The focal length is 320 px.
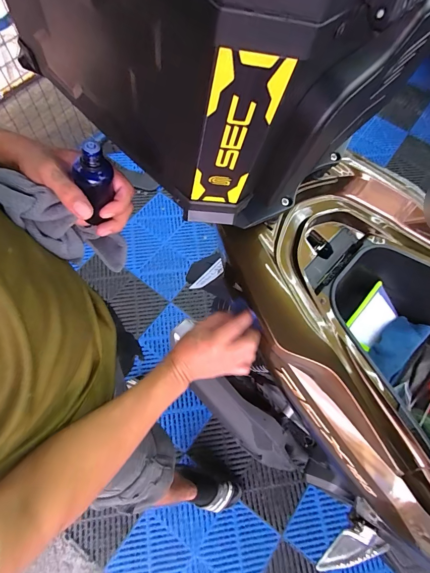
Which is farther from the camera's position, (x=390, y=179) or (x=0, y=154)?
(x=390, y=179)

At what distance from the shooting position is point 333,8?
6.18 inches

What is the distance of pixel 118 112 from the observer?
292 mm

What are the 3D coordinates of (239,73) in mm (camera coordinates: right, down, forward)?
(14, -123, 188)

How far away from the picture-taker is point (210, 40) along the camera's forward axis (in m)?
0.168

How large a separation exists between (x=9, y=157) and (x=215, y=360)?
0.331 metres

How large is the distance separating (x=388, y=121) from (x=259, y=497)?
213.5 centimetres

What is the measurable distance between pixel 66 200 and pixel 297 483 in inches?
46.66

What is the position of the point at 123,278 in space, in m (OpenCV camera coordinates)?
(-0.396, -0.036, 1.406)

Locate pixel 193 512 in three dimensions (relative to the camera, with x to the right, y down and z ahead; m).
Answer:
(-0.072, 0.760, 1.088)

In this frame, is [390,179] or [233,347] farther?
[390,179]

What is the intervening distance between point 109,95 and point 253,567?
1.302 meters

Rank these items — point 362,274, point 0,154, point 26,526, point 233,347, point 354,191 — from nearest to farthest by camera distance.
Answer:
1. point 26,526
2. point 0,154
3. point 233,347
4. point 354,191
5. point 362,274

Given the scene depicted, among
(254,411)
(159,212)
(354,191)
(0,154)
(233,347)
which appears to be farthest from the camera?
(159,212)

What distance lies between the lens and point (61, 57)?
11.77 inches

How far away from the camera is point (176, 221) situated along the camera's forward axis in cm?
150.6

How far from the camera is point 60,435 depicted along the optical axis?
1.174 ft

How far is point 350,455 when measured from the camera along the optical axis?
1.501ft

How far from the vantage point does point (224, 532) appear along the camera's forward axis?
41.61 inches

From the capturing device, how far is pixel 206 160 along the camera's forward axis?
261mm

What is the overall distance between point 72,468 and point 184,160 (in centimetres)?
32.0

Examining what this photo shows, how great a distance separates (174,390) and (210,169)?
0.982 ft
